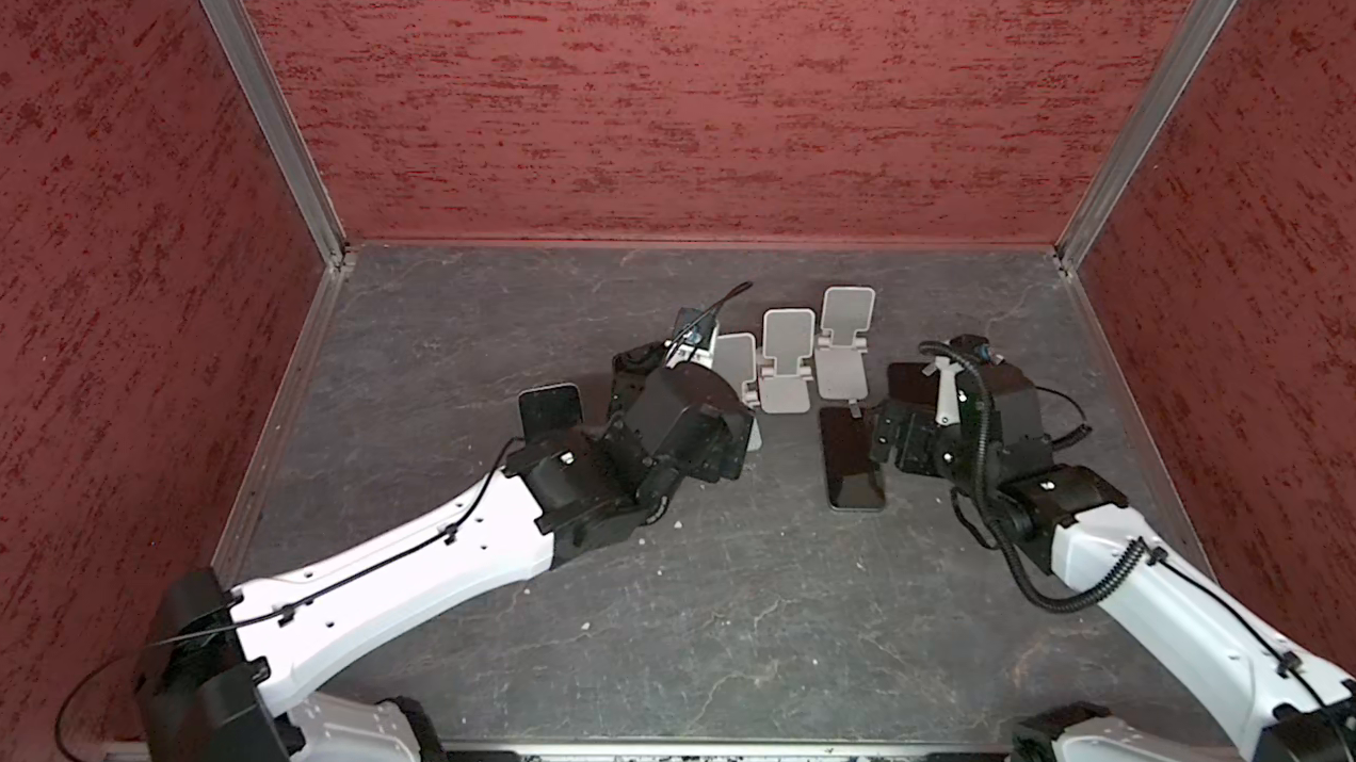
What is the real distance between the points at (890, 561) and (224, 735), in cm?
71.8
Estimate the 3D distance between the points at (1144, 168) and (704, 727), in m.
0.954
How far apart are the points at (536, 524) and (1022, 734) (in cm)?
50.4
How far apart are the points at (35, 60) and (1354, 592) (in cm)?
133.1
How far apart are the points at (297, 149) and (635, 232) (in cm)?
51.0
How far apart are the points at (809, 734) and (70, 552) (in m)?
0.739
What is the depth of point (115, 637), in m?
0.787
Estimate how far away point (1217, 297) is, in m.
0.944
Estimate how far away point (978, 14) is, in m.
0.957
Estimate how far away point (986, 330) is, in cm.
113.4
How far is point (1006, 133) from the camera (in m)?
1.100
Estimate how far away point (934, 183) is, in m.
1.170
